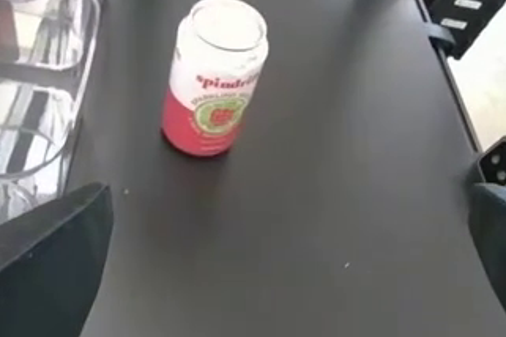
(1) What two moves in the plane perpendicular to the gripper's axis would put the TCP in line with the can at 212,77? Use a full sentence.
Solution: In the end effector's frame, pointing the fingers straight at the can at 212,77 calls for a shift of 1.5 in left and 1.4 in down.
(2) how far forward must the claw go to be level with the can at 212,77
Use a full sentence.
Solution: The forward distance from the fingertips along the approach axis to the can at 212,77 is 9.7 in.
